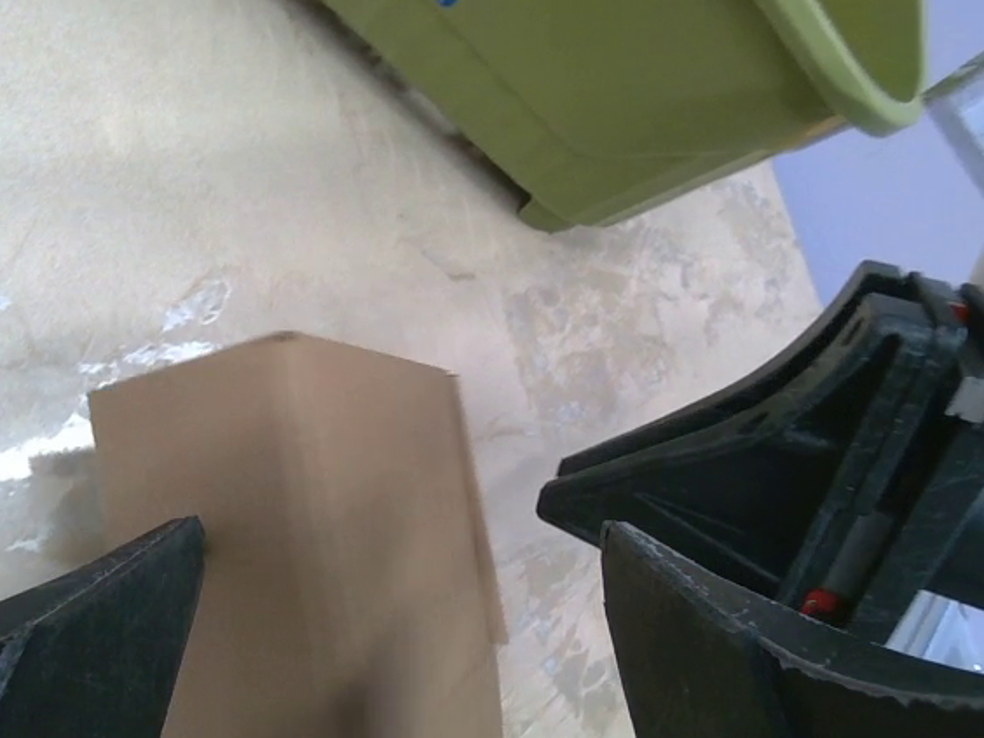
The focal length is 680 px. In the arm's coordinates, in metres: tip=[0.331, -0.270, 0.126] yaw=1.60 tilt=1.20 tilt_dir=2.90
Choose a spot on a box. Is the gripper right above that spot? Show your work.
Box: at (339, 670)
Where the gripper would land: (222, 566)
Error right in the image ≈ -0.008 m, ignoring height (the point only appears right of the landing spot because of the viewpoint)
Error up in the image ≈ -0.028 m
Image right, in the arm's axes = (cos(yaw), sin(yaw)) = (cos(1.60), sin(1.60)) = (-0.029, 1.000)
Image up, in the arm's axes = (-sin(yaw), cos(yaw)) = (-1.000, -0.029)
Move = error right · image right + error up · image up = -0.008 · (-0.029, 1.000) + (-0.028) · (-1.000, -0.029) = (0.028, -0.007) m
Target = tip + move = (0.331, -0.270) + (0.028, -0.007) = (0.359, -0.277) m
Distance to move = √(0.028² + (-0.007)²) = 0.029 m
Lined up (within 0.02 m)? 0.029 ≥ 0.02, so no
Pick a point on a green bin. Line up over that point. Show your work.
Green bin: at (609, 105)
Where the gripper would land: (222, 566)
Error right in the image ≈ 0.112 m
Error up in the image ≈ 0.184 m
Image right, in the arm's axes = (cos(yaw), sin(yaw)) = (cos(1.60), sin(1.60)) = (-0.029, 1.000)
Image up, in the arm's axes = (-sin(yaw), cos(yaw)) = (-1.000, -0.029)
Move = error right · image right + error up · image up = 0.112 · (-0.029, 1.000) + 0.184 · (-1.000, -0.029) = (-0.187, 0.107) m
Target = tip + move = (0.331, -0.270) + (-0.187, 0.107) = (0.144, -0.163) m
Distance to move = √((-0.187)² + 0.107²) = 0.215 m
Lined up already (within 0.02 m)? 0.215 ≥ 0.02, so no
